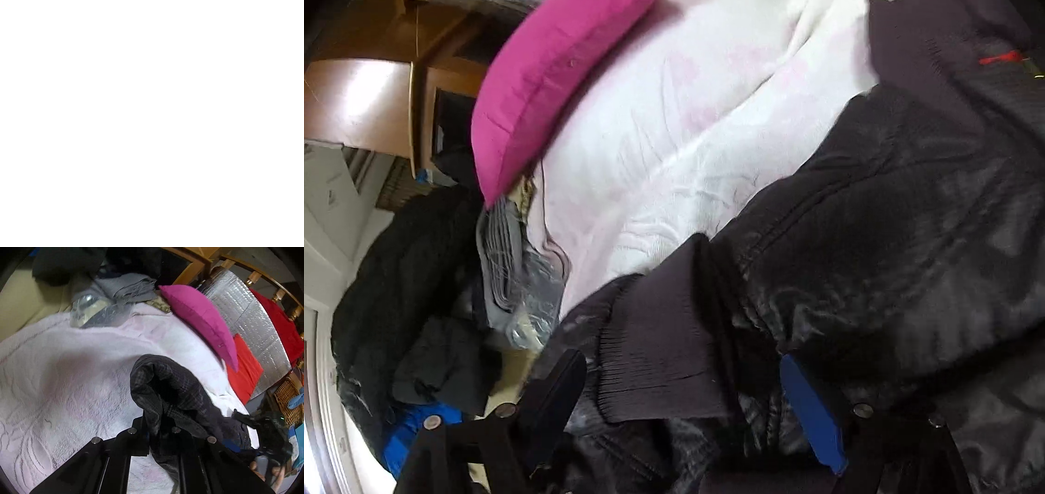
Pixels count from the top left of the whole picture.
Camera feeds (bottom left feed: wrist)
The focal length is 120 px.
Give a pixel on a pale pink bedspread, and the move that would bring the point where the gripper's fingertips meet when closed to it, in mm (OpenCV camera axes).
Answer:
[66,370], offset (-133, -45, 19)

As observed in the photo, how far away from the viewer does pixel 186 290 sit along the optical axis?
0.30 meters

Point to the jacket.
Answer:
(171,391)

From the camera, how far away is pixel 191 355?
1.230ft

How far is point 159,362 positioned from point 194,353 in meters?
0.31

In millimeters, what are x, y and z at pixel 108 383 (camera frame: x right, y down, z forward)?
(-68, 10, 180)

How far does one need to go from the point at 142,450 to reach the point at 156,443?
0.02 m

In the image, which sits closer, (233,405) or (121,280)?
(121,280)

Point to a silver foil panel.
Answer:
(253,317)

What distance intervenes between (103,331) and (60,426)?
0.760 ft

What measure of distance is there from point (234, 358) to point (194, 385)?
36.3 centimetres

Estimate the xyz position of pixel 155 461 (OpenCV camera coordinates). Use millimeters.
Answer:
(5, 121, 136)

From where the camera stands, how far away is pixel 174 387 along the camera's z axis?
0.11 m

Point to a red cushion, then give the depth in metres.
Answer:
(245, 372), 0.613 metres

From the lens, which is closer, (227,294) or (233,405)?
(233,405)

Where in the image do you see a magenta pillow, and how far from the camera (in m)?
(201, 317), 0.318 m

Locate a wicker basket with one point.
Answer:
(287,397)

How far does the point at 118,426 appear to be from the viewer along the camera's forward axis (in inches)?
5.73

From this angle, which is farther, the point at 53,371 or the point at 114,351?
the point at 114,351

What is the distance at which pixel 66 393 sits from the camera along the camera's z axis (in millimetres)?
133

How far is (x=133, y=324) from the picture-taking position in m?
0.35

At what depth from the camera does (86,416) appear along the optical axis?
0.431 ft

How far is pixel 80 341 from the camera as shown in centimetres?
19.8
